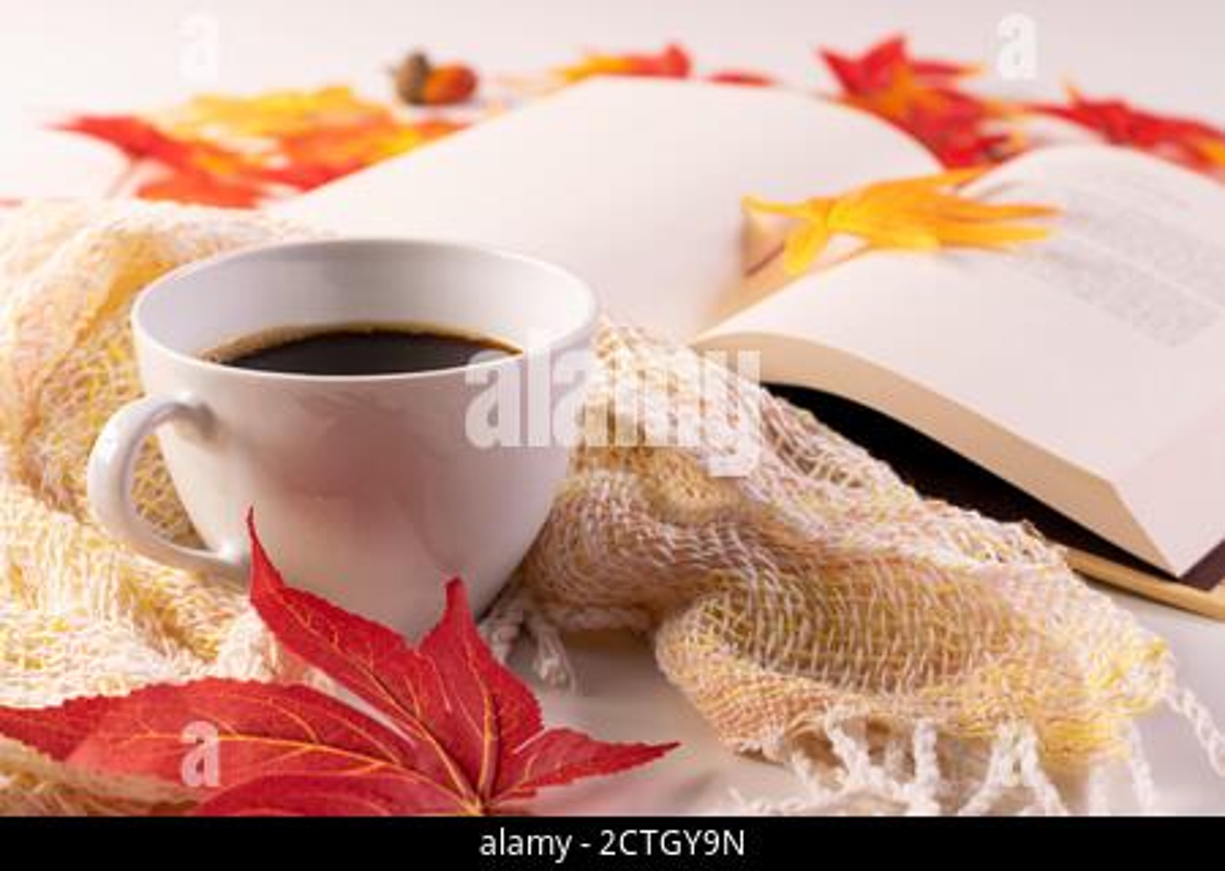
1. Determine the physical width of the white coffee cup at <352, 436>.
About 9.8 cm across.
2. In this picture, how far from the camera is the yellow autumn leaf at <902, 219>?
68.9 cm, roughly.
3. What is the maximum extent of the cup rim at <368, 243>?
It's about 9.5 cm long.
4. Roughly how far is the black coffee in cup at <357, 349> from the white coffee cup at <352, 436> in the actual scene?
Roughly 5.2 cm in a straight line.
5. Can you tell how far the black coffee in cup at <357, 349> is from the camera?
Depth: 56.0 cm.
